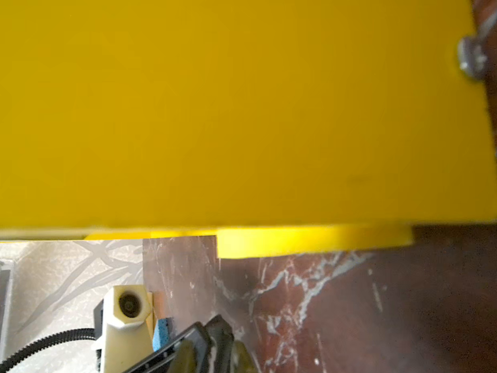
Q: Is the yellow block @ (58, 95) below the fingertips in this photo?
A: No
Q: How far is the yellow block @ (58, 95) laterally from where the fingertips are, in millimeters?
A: Left: 17 millimeters
